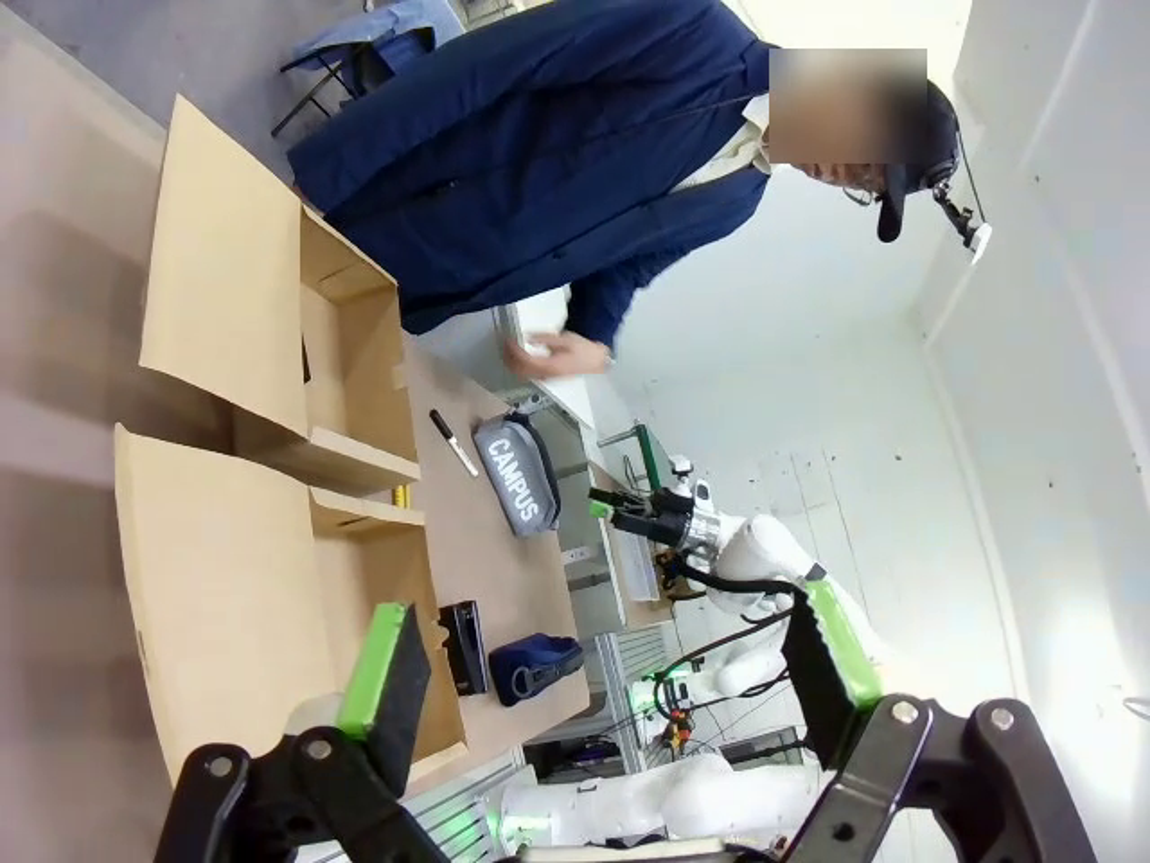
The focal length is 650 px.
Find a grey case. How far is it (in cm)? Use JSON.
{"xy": [513, 450], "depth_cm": 107.3}
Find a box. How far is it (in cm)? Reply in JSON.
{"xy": [257, 288], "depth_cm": 45.5}
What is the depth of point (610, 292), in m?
1.028
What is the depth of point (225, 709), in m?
0.289
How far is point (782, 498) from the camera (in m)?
3.594
